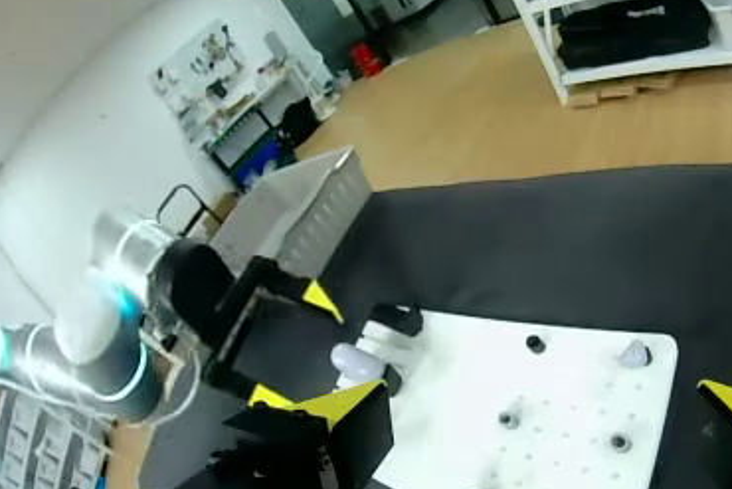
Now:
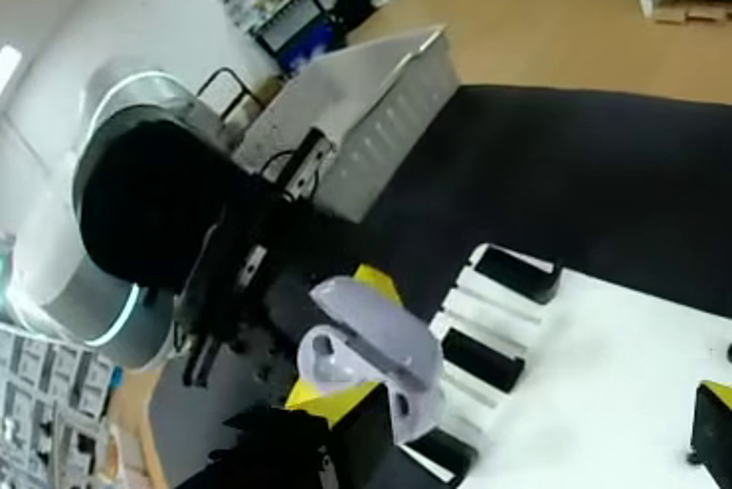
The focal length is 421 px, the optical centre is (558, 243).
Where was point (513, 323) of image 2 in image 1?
[398, 353]
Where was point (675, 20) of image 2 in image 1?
[589, 103]
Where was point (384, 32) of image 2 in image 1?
[329, 146]
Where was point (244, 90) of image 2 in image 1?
[202, 206]
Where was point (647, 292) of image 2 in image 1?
[484, 317]
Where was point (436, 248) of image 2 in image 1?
[353, 313]
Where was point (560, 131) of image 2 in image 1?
[436, 217]
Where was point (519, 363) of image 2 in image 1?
[395, 373]
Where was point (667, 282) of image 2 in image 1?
[497, 308]
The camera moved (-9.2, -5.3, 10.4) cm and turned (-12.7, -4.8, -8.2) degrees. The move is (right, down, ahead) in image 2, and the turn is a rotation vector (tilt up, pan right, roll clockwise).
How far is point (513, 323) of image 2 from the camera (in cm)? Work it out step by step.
Same point in image 1: (398, 353)
Lens distortion: too large to triangulate
Depth by eye ~ 27.0 cm
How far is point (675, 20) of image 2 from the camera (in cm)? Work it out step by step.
Same point in image 1: (589, 103)
Lens distortion: too large to triangulate
Depth by eye ~ 165.8 cm
